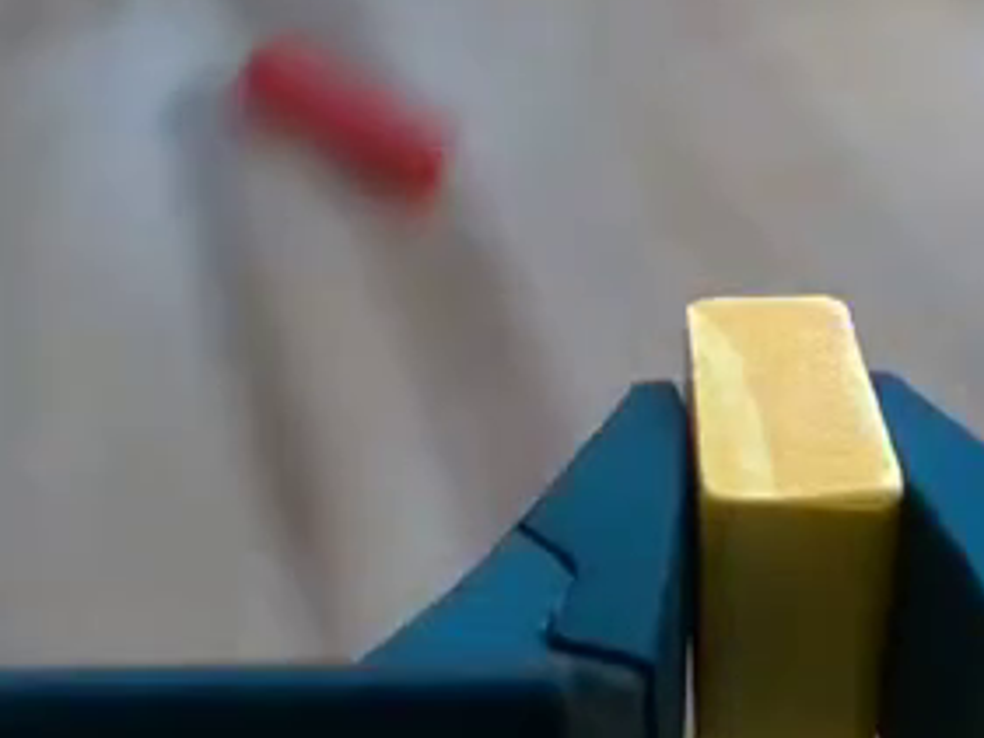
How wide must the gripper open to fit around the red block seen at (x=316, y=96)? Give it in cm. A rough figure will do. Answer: I'd put it at 3 centimetres.
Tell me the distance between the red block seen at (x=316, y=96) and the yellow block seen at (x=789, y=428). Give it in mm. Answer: About 324 millimetres.
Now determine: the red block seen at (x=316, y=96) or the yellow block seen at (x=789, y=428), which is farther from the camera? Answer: The red block is more distant.
